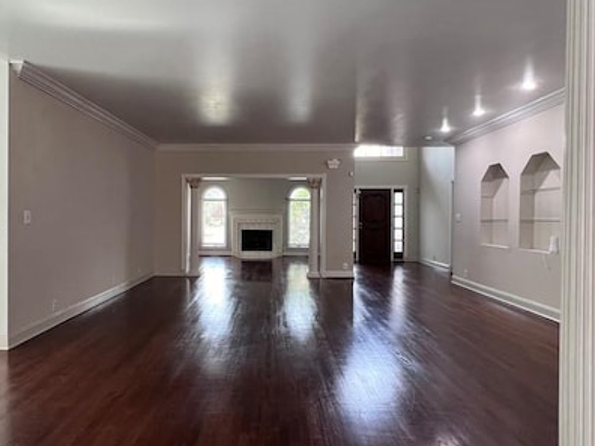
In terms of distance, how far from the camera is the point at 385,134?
296 inches

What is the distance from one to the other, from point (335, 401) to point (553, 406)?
4.53 ft

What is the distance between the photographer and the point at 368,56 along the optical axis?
3877 millimetres

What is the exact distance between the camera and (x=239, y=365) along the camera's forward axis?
12.0ft

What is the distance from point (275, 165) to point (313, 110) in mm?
2891

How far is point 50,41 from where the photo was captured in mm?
3392

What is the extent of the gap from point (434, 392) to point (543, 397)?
0.71 m

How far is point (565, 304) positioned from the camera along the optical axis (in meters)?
1.84

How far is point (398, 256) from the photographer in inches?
497

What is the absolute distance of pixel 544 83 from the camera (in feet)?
15.8

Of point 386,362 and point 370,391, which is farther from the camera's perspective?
point 386,362

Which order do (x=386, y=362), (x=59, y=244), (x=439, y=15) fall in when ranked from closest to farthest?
(x=439, y=15) → (x=386, y=362) → (x=59, y=244)

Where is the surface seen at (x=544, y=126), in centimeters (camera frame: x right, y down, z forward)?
(289, -114, 567)

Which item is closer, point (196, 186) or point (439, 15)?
point (439, 15)

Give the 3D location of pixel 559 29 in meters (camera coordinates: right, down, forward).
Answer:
(1.85, -1.39, 3.43)

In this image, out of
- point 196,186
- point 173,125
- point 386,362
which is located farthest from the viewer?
point 196,186

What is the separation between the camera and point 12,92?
3868mm

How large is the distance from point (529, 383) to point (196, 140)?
6.31 metres

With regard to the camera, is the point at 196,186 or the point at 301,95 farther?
the point at 196,186

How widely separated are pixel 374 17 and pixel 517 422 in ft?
8.81

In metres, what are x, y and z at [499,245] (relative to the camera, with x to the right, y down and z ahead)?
(2.89, 0.32, 6.92)

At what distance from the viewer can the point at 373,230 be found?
1244cm

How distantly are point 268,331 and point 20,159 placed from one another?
115 inches
